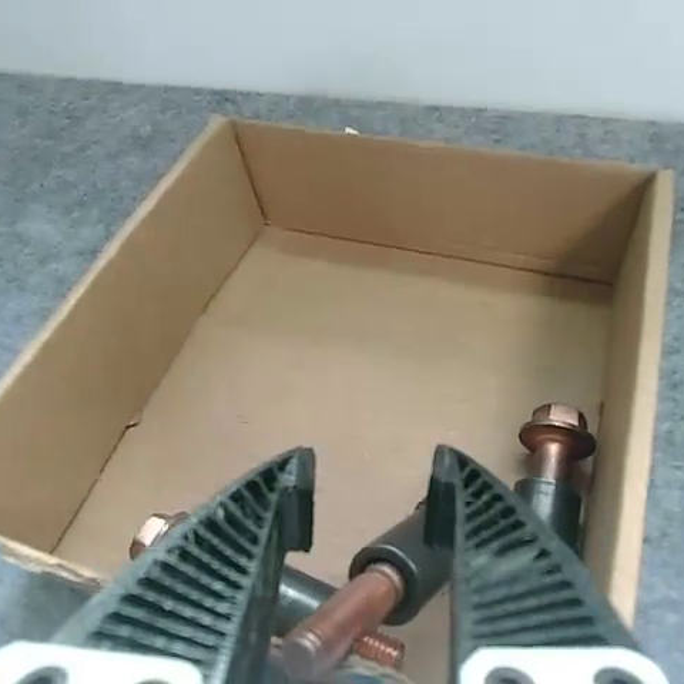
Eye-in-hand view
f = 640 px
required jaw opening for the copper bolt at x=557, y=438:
16 mm
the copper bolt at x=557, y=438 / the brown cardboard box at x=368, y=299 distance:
89 mm
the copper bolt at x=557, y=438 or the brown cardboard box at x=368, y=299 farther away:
The brown cardboard box
